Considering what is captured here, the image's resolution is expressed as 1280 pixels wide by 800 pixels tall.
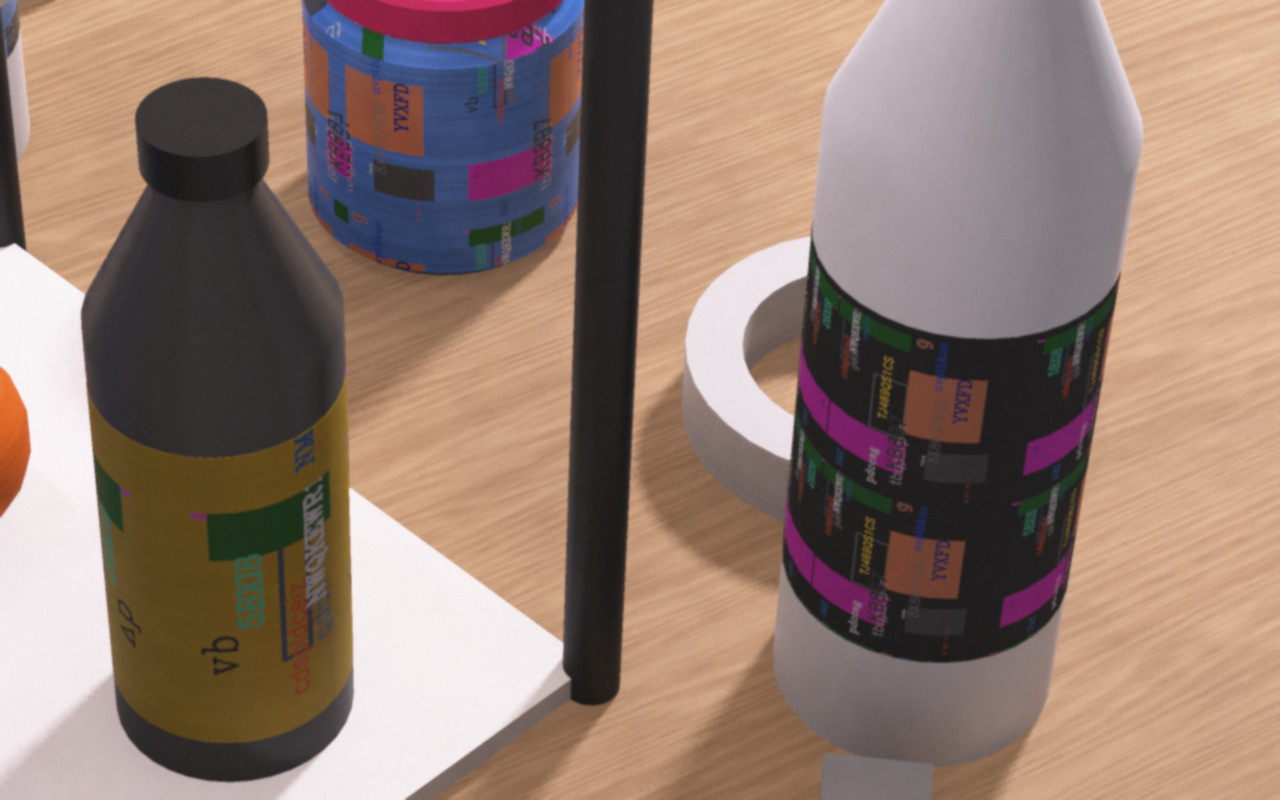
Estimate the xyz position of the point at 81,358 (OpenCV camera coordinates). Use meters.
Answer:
(-0.164, -0.012, 1.002)

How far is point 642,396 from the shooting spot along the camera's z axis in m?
1.012

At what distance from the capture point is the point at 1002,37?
76.8 cm

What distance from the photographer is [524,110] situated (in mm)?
1011

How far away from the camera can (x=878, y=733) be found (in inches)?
35.41

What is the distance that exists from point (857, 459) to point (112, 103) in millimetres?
364

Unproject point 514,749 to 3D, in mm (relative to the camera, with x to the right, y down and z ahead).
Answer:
(-33, 92, 905)

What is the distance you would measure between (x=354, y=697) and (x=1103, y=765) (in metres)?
0.200

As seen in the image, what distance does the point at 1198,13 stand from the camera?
1169mm

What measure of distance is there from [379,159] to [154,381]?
0.776 ft

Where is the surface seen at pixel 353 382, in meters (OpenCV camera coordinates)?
(-0.085, -0.005, 1.011)

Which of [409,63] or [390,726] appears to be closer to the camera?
[390,726]

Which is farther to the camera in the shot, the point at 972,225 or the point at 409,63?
the point at 409,63

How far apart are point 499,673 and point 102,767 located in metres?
0.108

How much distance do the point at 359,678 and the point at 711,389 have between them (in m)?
0.140

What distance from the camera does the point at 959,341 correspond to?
0.806 metres

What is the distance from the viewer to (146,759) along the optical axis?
88.6 cm

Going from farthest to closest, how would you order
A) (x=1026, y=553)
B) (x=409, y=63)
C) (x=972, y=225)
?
(x=409, y=63) → (x=1026, y=553) → (x=972, y=225)

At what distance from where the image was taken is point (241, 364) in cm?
79.2

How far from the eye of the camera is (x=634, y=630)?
93.9 cm

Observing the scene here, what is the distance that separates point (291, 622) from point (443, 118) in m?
0.207

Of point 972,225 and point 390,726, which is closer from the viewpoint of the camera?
point 972,225

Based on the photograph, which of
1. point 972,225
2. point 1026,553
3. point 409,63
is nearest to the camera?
point 972,225
